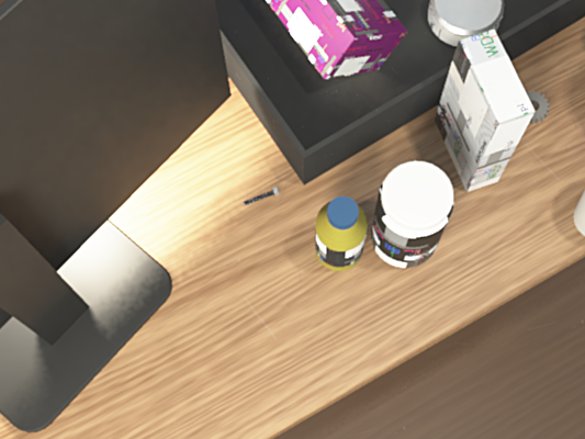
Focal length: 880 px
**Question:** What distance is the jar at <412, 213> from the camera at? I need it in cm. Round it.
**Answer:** 83

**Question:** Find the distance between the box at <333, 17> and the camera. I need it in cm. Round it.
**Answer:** 94

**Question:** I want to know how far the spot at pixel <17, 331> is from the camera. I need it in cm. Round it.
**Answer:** 93

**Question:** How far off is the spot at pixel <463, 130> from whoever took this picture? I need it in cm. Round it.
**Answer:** 92

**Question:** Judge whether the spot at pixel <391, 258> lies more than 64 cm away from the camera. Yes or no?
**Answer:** Yes

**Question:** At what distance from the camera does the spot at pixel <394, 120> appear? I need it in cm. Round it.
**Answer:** 98

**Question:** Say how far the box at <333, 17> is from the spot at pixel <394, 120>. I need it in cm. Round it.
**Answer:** 13

